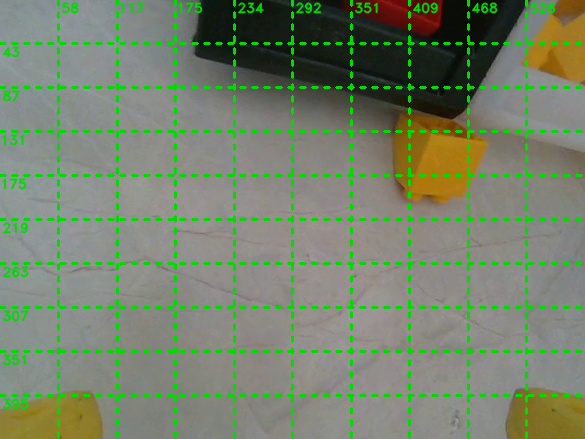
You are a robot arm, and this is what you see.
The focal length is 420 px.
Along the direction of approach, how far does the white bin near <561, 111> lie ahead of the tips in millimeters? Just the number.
138
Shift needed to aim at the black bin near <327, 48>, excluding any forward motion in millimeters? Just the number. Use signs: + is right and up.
(10, 74)
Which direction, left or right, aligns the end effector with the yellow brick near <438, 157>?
right
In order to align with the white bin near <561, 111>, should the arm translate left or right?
right
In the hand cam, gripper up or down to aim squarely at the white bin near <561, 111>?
up
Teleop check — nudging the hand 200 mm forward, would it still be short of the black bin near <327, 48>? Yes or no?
no
